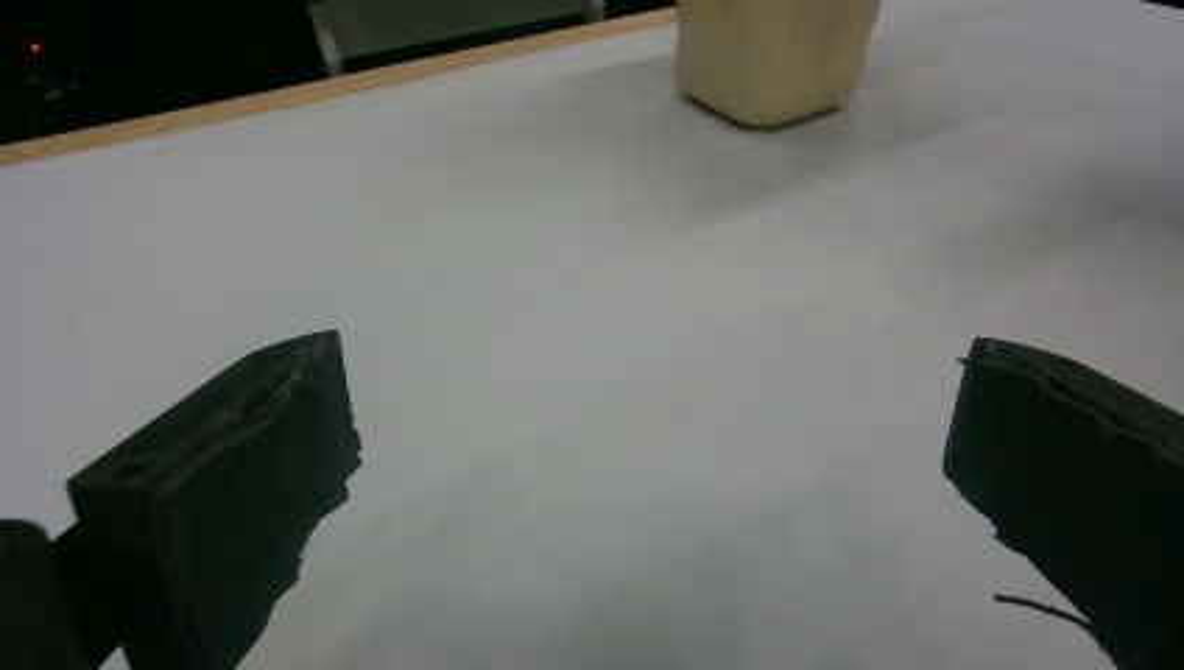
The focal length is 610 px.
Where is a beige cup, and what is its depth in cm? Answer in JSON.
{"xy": [772, 51], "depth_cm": 28.7}
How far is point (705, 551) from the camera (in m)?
0.150
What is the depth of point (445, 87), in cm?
38.0
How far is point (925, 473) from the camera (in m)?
0.164
